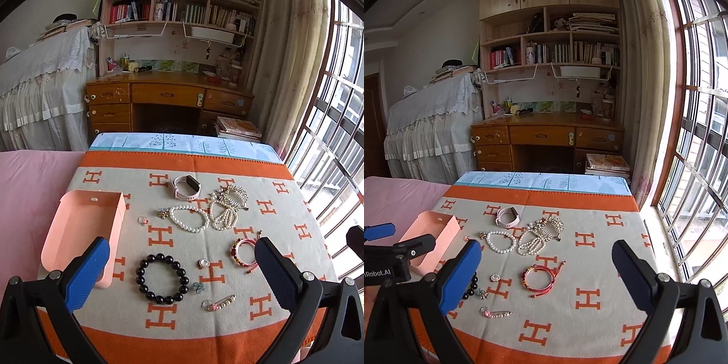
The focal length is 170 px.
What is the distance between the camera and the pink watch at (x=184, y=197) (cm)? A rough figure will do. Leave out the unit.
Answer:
37
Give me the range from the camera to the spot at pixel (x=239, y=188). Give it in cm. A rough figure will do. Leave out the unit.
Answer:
42
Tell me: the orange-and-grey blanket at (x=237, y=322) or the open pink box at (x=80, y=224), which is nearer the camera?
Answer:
orange-and-grey blanket
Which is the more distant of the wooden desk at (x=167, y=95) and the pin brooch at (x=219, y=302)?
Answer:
wooden desk
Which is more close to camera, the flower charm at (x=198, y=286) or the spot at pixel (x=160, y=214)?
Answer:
flower charm at (x=198, y=286)
